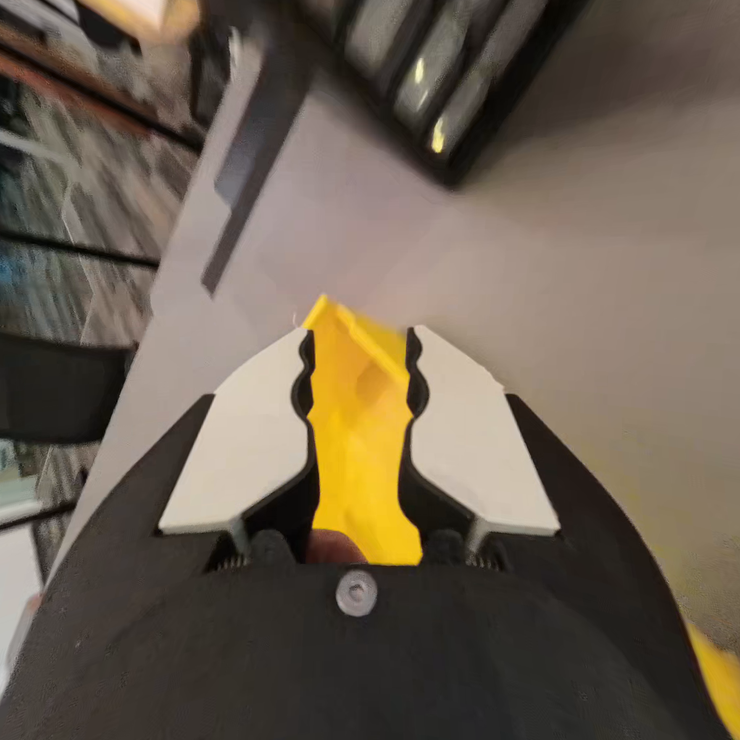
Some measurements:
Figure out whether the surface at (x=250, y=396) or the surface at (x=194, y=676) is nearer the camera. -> surface at (x=194, y=676)
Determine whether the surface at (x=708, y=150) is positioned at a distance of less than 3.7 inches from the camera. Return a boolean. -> false
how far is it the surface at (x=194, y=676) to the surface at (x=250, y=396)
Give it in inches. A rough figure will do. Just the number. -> 2
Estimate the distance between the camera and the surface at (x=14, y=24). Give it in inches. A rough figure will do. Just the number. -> 98
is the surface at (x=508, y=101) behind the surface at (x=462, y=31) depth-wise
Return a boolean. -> true
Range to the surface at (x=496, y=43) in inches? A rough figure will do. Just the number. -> 8
